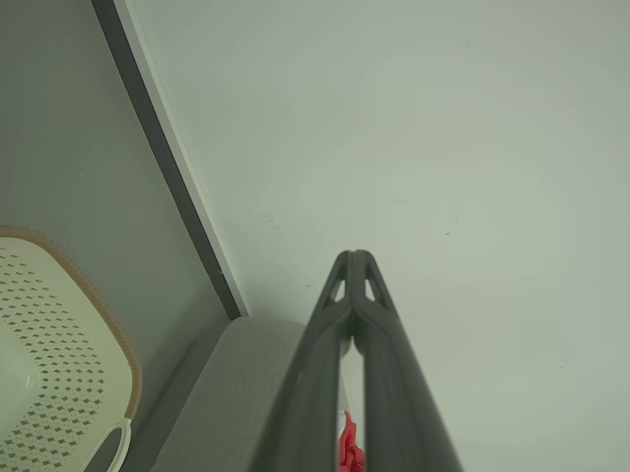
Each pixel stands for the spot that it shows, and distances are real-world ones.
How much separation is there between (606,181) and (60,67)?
3.127 ft

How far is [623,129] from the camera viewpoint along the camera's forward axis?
49.0cm

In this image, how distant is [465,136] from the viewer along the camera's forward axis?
1.810 ft

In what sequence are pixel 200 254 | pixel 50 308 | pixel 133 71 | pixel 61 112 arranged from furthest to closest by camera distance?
1. pixel 200 254
2. pixel 133 71
3. pixel 61 112
4. pixel 50 308

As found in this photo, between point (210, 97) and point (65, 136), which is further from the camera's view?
point (210, 97)

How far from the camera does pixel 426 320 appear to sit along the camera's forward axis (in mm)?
783

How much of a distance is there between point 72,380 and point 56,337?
71 millimetres

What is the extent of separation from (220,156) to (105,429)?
47.9 cm

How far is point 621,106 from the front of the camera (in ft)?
1.56

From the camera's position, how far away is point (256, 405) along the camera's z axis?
0.56 meters

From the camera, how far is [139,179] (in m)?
0.65

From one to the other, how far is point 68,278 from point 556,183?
2.550 feet

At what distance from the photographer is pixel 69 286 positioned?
372 millimetres

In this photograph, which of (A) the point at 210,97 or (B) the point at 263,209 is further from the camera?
(B) the point at 263,209

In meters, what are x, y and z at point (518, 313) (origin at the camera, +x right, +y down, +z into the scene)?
(0.502, 0.191, 0.710)

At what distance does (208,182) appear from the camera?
2.242 ft

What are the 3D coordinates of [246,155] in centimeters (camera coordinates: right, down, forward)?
(-12.9, -15.8, 64.1)

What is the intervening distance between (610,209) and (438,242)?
13.74 inches

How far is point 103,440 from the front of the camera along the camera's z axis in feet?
1.30

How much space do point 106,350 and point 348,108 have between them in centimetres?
51.9

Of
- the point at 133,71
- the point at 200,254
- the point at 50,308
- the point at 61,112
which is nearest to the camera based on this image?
the point at 50,308

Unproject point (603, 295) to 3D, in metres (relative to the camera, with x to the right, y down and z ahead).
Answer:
(0.669, 0.138, 0.638)

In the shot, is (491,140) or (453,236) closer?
(491,140)
